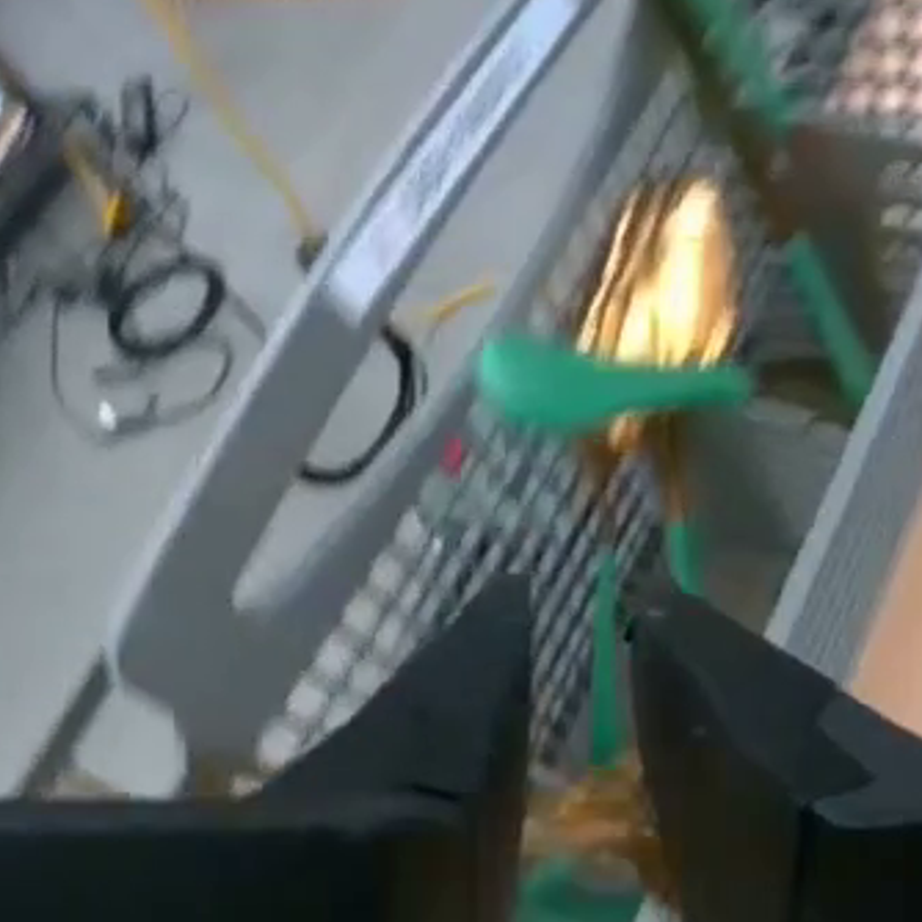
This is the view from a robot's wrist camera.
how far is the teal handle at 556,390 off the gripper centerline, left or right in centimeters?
Around 0.3 cm to the left.
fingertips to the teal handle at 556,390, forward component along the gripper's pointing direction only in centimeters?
Approx. 4.9 cm.
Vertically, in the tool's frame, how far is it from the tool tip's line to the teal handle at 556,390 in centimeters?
1.5 cm up.
